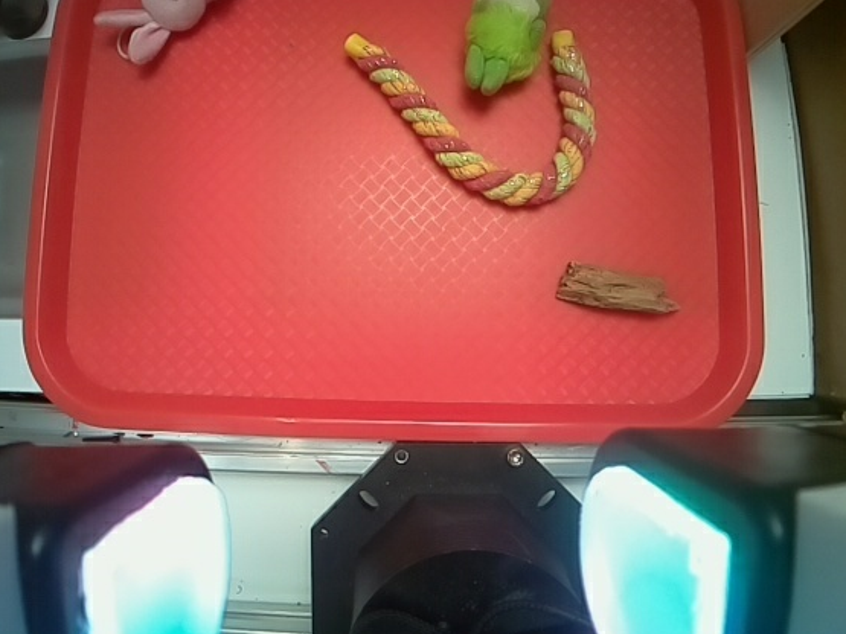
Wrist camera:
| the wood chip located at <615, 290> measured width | 0.021 metres |
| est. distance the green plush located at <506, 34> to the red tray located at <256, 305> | 0.205 metres |
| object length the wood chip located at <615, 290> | 0.068 metres |
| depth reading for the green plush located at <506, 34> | 0.269 metres |
